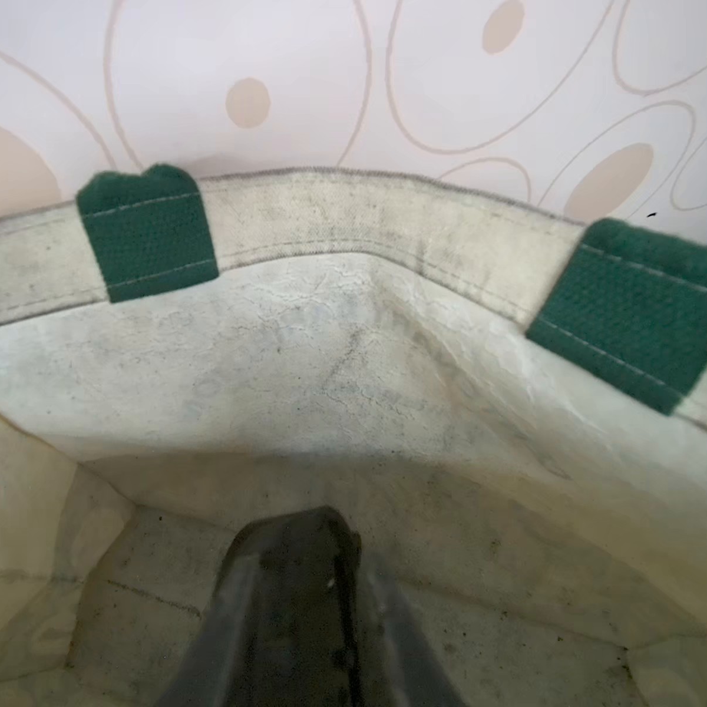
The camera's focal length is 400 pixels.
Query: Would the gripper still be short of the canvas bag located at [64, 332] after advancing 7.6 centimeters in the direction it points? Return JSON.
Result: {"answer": false}
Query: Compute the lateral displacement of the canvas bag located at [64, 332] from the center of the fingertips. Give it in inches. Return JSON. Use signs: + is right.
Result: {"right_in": -3.3}
